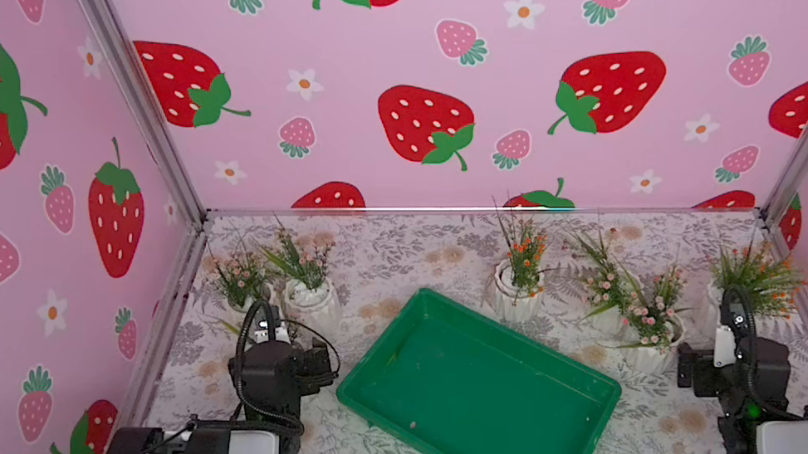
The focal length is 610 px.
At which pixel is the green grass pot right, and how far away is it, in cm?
(761, 280), 96.2 cm
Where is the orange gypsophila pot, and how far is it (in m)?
(518, 281), 1.043 m
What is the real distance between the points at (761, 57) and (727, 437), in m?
0.649
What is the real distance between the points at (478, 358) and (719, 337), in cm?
37.5
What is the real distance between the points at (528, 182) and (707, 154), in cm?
34.5
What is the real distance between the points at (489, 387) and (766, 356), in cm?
41.9
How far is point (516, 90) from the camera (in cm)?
106.2
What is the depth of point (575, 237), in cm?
104.1
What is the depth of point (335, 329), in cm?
105.2
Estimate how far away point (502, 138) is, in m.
1.147
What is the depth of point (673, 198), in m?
1.262
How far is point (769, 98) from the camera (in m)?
1.077
